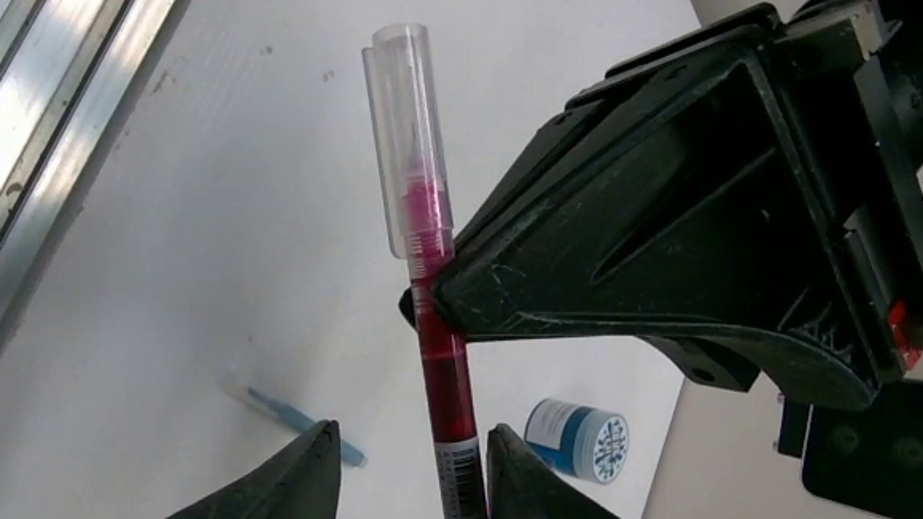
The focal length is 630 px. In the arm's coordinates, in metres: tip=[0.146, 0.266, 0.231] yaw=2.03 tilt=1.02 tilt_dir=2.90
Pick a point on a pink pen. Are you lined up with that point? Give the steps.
Pink pen: pixel (444, 390)
Going straight down, the gripper lands at: (96, 345)
Offset right in the picture ≈ -0.008 m, after correcting for the viewing angle (in raw pixels, the point is right of the landing spot)
Offset up in the picture ≈ 0.015 m, after correcting for the viewing angle (in raw pixels, the point is below the landing spot)
Picture right, in the arm's axes = (cos(yaw), sin(yaw)) = (cos(2.03), sin(2.03)) = (-0.443, 0.896)
Picture up, in the arm's axes = (-sin(yaw), cos(yaw)) = (-0.896, -0.443)
Move = offset right · picture right + offset up · picture up = -0.008 · (-0.443, 0.896) + 0.015 · (-0.896, -0.443) = (-0.010, -0.014) m
Goal = tip + move = (0.146, 0.266) + (-0.010, -0.014) = (0.136, 0.252) m
Length of the move = √((-0.010)² + (-0.014)²) = 0.017 m
Lined up (within 0.02 m)? 0.017 < 0.02, so yes
